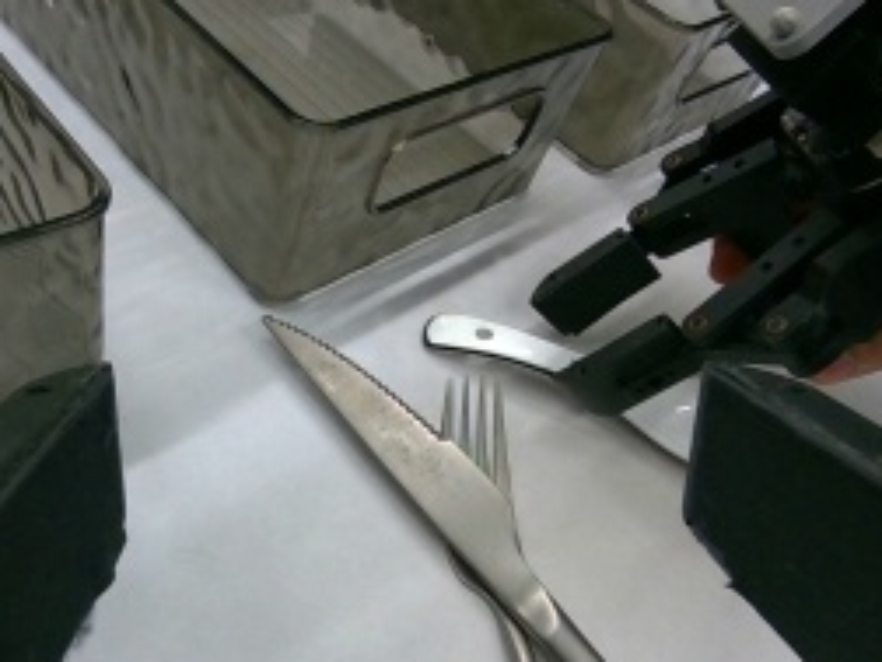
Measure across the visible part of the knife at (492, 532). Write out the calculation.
Actual span ≈ 1.7 cm
Edge pixels: (463, 557), (509, 519)
Apparent span = sqrt((509 - 463)^2 + (557 - 519)^2) = 60 px
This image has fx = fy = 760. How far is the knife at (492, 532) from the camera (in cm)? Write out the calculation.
Distance from the camera = focal length * actual span / apparent span = 760 * 1.7 / 60 = 21.5 cm
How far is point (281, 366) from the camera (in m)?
0.250
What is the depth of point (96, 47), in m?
0.276
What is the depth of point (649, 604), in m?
0.224
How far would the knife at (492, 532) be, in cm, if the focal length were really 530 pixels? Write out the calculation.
Distance from the camera = focal length * actual span / apparent span = 530 * 1.7 / 60 = 15.0 cm
